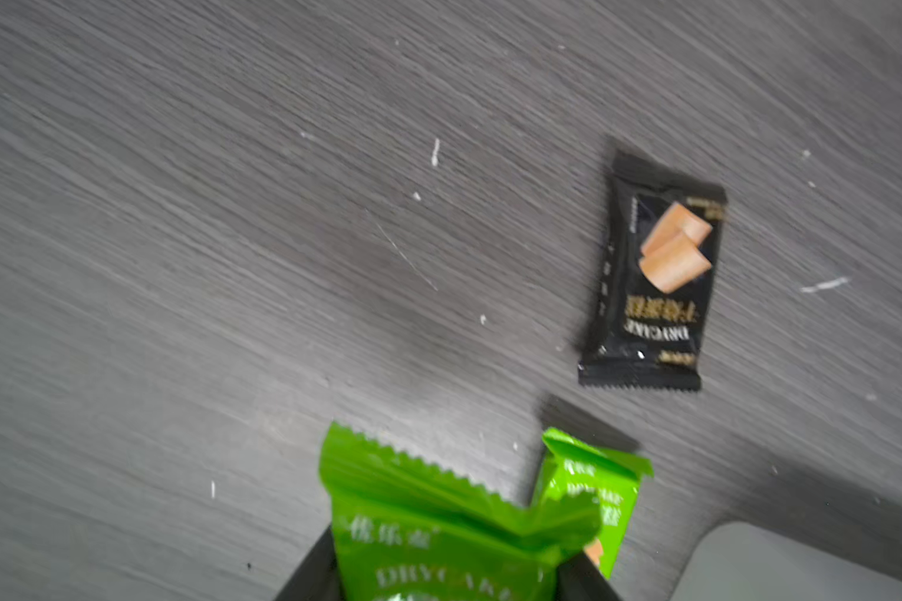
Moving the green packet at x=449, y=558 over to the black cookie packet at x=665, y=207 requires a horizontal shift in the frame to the right.
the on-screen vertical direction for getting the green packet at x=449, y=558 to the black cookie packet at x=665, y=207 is up
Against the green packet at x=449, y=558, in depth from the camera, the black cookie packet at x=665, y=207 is farther.
